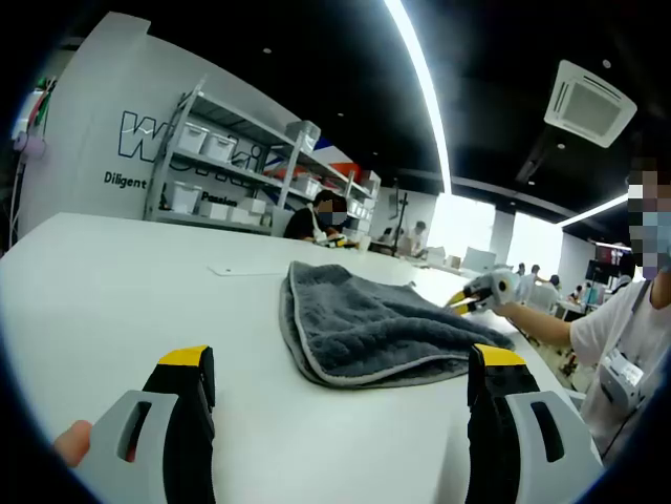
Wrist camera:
A string stretched from the folded grey towel at x=367, y=328 to the point at x=199, y=147 would measure 2.17 meters.
Of the folded grey towel at x=367, y=328 and the point at x=290, y=143, the one in front from the camera's view is the folded grey towel at x=367, y=328.
In this photo, of the point at x=424, y=355 and the point at x=331, y=386, the one closer to the camera is the point at x=331, y=386.
The distance between the camera and the point at x=216, y=389 comes out to 0.11 meters.
